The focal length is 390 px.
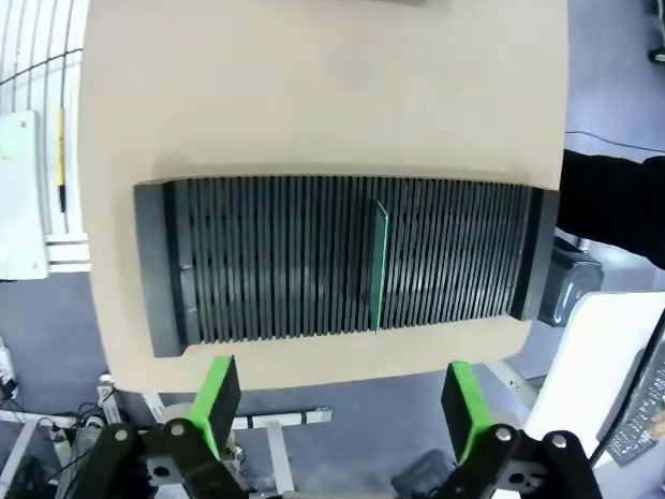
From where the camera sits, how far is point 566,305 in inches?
47.42

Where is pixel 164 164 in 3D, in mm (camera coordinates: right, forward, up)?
(-169, 357, 86)

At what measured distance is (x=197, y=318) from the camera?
1.276 ft

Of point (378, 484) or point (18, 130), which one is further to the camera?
point (378, 484)

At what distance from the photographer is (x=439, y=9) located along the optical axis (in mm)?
370

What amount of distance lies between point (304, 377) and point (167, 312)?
0.197m

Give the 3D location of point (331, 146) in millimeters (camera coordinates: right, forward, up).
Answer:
(-1, 394, 108)

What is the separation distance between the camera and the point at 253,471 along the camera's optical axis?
1.677 m

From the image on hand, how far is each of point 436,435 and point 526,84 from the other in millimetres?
1962

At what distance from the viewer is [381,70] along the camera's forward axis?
380mm

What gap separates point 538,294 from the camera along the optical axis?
1.523ft

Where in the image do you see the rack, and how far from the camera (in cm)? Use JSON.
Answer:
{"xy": [260, 261], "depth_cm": 38.9}

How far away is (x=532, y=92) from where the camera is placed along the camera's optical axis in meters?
0.426

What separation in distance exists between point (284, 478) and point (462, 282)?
1189 millimetres

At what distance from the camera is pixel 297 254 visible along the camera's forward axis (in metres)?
0.397

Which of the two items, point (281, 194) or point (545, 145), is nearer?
point (281, 194)

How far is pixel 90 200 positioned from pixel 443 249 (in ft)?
1.300

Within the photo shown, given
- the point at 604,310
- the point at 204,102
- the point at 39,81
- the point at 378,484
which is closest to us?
the point at 204,102
